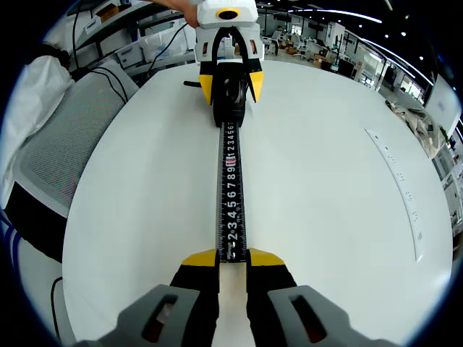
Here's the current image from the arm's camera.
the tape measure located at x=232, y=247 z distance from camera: 11.4 centimetres.
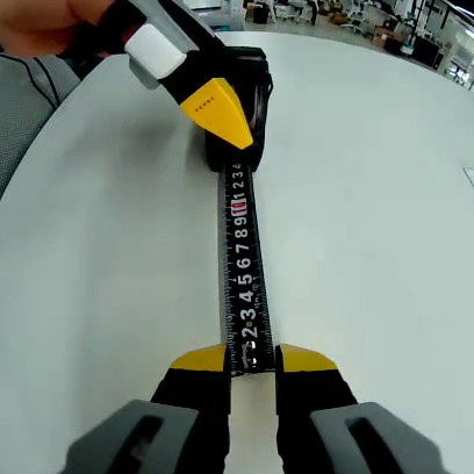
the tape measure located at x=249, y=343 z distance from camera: 11.3 centimetres.
